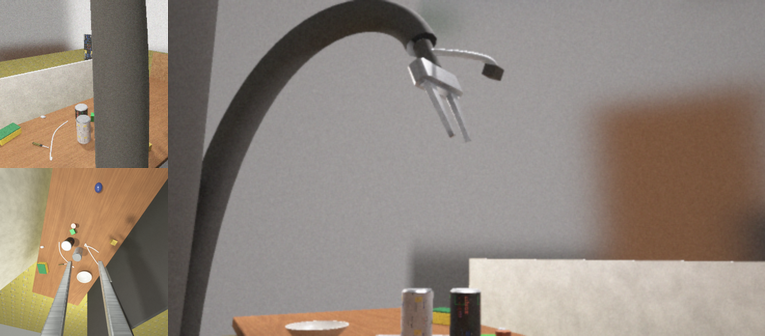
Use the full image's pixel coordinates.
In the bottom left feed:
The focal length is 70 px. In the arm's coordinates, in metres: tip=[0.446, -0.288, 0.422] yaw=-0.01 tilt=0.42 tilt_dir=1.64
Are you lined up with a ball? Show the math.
Ball: at (98, 187)
Spot straight below the gripper: (86, 231)
Error right in the image ~ 0.064 m
Error up in the image ~ 0.235 m
Image right, in the arm's axes = (cos(yaw), sin(yaw)) = (cos(-0.01), sin(-0.01)) = (1.000, -0.010)
Image up, in the arm's axes = (-sin(yaw), cos(yaw)) = (0.010, 1.000)
Move = error right * image right + error up * image up = 0.064 * (1.000, -0.010) + 0.235 * (0.010, 1.000) = (0.066, 0.234) m
New position = tip + move = (0.446, -0.288) + (0.066, 0.234) = (0.512, -0.054) m
Length of the move = sqrt(0.066**2 + 0.234**2) = 0.243 m
Lined up (within 0.02 m)? 0.243 >= 0.02, so no
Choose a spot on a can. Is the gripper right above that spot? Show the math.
Can: at (67, 244)
Spot straight below the gripper: (86, 231)
Error right in the image ~ -0.115 m
Error up in the image ~ -0.057 m
Image right, in the arm's axes = (cos(yaw), sin(yaw)) = (cos(-0.01), sin(-0.01)) = (1.000, -0.010)
Image up, in the arm's axes = (-sin(yaw), cos(yaw)) = (0.010, 1.000)
Move = error right * image right + error up * image up = -0.115 * (1.000, -0.010) + (-0.057) * (0.010, 1.000) = (-0.116, -0.056) m
New position = tip + move = (0.446, -0.288) + (-0.116, -0.056) = (0.330, -0.344) m
Length of the move = sqrt((-0.116)**2 + (-0.056)**2) = 0.129 m
Lined up (within 0.02 m)? 0.129 >= 0.02, so no
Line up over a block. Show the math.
Block: at (73, 231)
Spot straight below the gripper: (86, 231)
Error right in the image ~ -0.094 m
Error up in the image ~ 0.007 m
Image right, in the arm's axes = (cos(yaw), sin(yaw)) = (cos(-0.01), sin(-0.01)) = (1.000, -0.010)
Image up, in the arm's axes = (-sin(yaw), cos(yaw)) = (0.010, 1.000)
Move = error right * image right + error up * image up = -0.094 * (1.000, -0.010) + 0.007 * (0.010, 1.000) = (-0.094, 0.008) m
New position = tip + move = (0.446, -0.288) + (-0.094, 0.008) = (0.352, -0.280) m
Length of the move = sqrt((-0.094)**2 + 0.008**2) = 0.094 m
Already lined up (within 0.02 m)? 0.094 >= 0.02, so no
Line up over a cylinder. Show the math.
Cylinder: at (73, 225)
Spot straight below the gripper: (86, 231)
Error right in the image ~ -0.082 m
Error up in the image ~ 0.044 m
Image right, in the arm's axes = (cos(yaw), sin(yaw)) = (cos(-0.01), sin(-0.01)) = (1.000, -0.010)
Image up, in the arm's axes = (-sin(yaw), cos(yaw)) = (0.010, 1.000)
Move = error right * image right + error up * image up = -0.082 * (1.000, -0.010) + 0.044 * (0.010, 1.000) = (-0.082, 0.045) m
New position = tip + move = (0.446, -0.288) + (-0.082, 0.045) = (0.364, -0.243) m
Length of the move = sqrt((-0.082)**2 + 0.045**2) = 0.094 m
Already lined up (within 0.02 m)? 0.094 >= 0.02, so no
